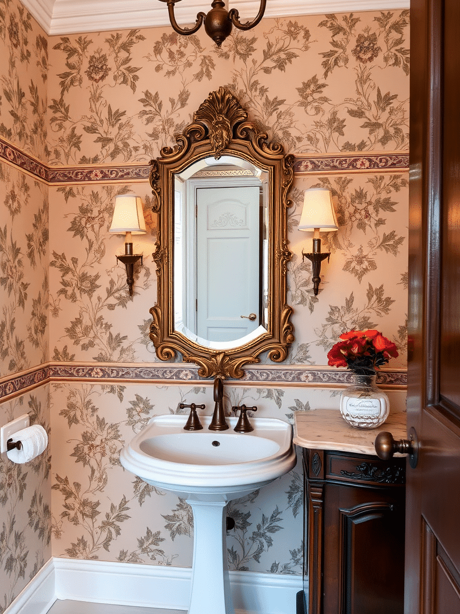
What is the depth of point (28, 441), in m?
2.078
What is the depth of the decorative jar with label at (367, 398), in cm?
193.8
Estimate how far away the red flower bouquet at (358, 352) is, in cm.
195.6
